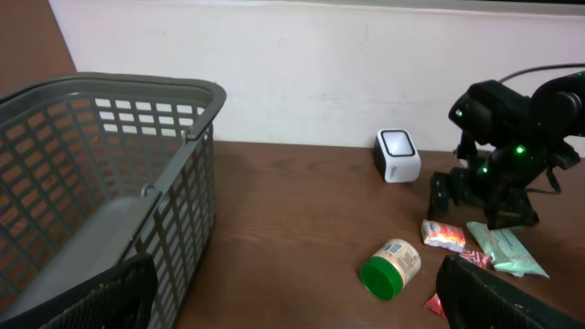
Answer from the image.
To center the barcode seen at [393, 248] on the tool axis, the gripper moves 6.3 inches right and 10.3 inches down.
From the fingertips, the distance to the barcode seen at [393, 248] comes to 17.0 inches.
